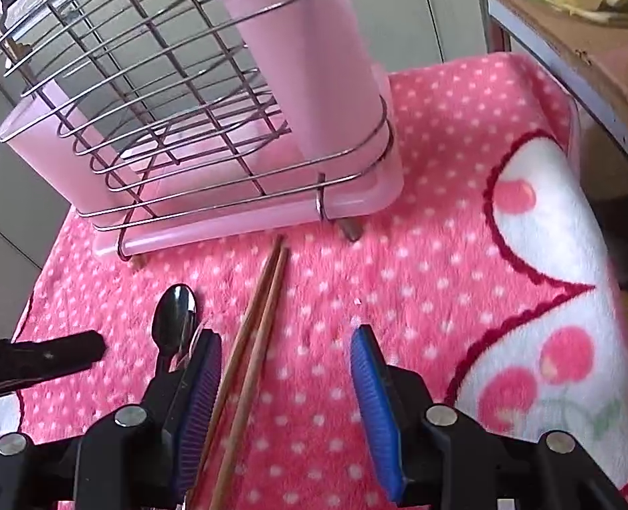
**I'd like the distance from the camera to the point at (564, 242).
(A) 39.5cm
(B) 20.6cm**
(B)

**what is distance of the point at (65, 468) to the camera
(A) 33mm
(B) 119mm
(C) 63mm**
(C)

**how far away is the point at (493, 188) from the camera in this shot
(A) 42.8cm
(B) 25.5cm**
(B)

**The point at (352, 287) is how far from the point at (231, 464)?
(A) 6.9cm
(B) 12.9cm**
(B)

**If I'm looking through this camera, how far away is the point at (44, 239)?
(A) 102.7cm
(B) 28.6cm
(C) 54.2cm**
(A)

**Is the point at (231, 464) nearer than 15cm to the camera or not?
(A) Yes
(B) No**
(B)

